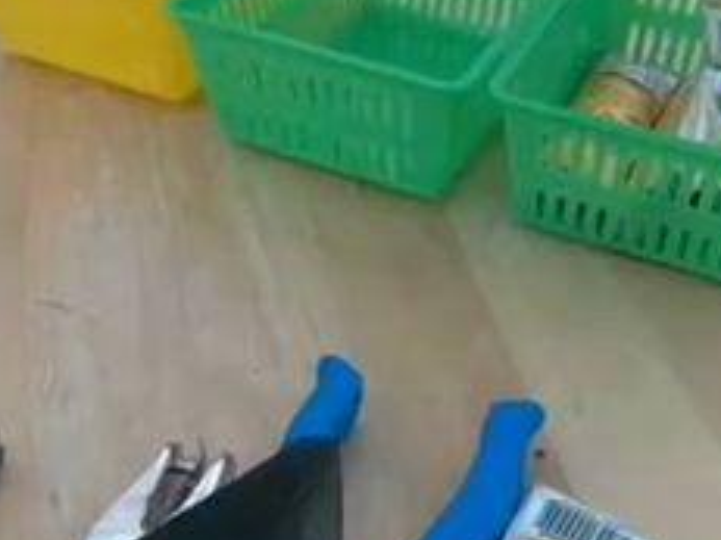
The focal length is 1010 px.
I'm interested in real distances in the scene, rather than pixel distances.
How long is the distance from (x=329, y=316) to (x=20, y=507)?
0.341 feet

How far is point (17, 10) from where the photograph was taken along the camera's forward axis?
41.3cm

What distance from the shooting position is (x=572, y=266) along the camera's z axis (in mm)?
337

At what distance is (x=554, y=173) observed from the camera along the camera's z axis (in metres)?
0.327

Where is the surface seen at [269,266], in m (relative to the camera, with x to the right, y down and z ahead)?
(-0.028, -0.001, 0.337)

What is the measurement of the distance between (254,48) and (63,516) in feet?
0.544

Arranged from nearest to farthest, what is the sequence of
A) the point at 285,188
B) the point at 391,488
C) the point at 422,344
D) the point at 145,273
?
1. the point at 391,488
2. the point at 422,344
3. the point at 145,273
4. the point at 285,188

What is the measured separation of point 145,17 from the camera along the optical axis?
381 mm

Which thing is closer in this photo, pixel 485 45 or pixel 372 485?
pixel 372 485

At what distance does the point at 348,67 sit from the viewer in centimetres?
33.4

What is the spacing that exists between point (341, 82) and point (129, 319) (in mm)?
103

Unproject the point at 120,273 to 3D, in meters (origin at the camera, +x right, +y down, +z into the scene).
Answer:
(-0.076, 0.001, 0.335)

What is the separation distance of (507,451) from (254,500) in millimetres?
174

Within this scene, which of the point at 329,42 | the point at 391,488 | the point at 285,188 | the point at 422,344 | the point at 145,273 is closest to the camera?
the point at 391,488

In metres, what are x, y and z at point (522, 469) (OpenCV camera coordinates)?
(0.042, 0.051, 0.253)

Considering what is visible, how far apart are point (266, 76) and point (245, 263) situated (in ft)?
0.218

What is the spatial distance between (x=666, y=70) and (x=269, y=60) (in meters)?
0.177

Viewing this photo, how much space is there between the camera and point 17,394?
294 millimetres

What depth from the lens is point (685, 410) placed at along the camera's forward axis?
287mm

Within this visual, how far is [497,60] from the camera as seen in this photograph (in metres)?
0.334

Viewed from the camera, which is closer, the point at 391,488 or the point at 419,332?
the point at 391,488

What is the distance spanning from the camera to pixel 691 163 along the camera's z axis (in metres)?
0.297

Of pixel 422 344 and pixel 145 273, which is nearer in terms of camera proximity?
pixel 422 344
